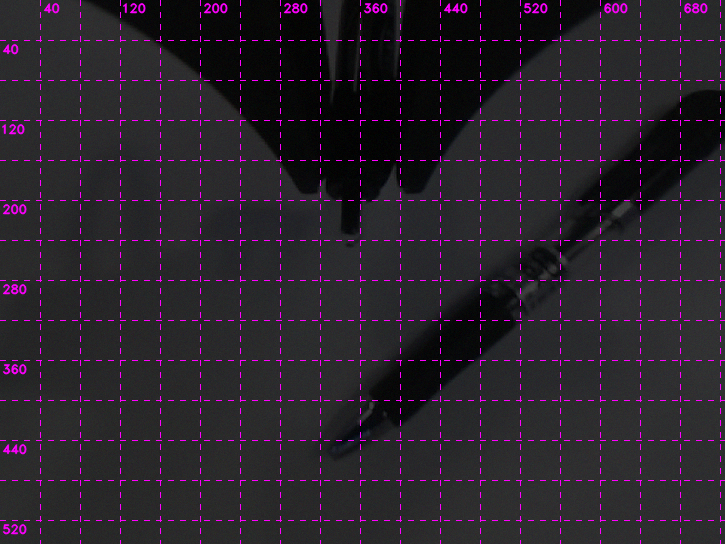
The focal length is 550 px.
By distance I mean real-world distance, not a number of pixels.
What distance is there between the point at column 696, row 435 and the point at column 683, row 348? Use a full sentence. From the point at column 696, row 435 to the point at column 683, row 348 it is 2.1 cm.
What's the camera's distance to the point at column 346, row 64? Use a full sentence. The distance from the camera to the point at column 346, row 64 comes out to 11.5 cm.
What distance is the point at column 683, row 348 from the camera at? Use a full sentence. Looking through the camera, the point at column 683, row 348 is about 14.1 cm away.
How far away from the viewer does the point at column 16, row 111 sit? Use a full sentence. The point at column 16, row 111 lies at roughly 15.4 cm from the camera.
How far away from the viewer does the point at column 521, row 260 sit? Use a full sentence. The distance from the camera to the point at column 521, row 260 is 14.0 cm.
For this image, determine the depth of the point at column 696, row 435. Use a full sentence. The distance between the lens and the point at column 696, row 435 is 13.6 cm.
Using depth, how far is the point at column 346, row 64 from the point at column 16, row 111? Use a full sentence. The actual distance between the point at column 346, row 64 and the point at column 16, row 111 is close to 9.9 cm.
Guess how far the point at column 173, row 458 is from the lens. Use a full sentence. In camera coordinates, the point at column 173, row 458 has a depth of 13.3 cm.
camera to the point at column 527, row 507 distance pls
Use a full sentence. The point at column 527, row 507 appears at a camera distance of 13.1 cm.
